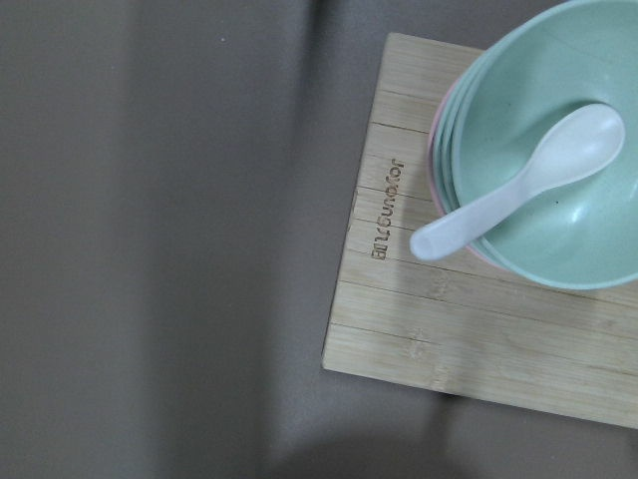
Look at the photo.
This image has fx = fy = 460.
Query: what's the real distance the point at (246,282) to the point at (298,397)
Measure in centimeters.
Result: Roughly 9.3 centimeters.
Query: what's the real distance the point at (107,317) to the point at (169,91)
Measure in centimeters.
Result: Roughly 17.2 centimeters.
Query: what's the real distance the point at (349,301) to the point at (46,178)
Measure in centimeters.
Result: Roughly 23.8 centimeters.
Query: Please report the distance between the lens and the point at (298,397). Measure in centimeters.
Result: Roughly 34.1 centimeters.
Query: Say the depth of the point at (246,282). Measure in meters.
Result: Roughly 0.338 meters.
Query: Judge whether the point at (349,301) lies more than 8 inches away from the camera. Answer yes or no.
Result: Yes.
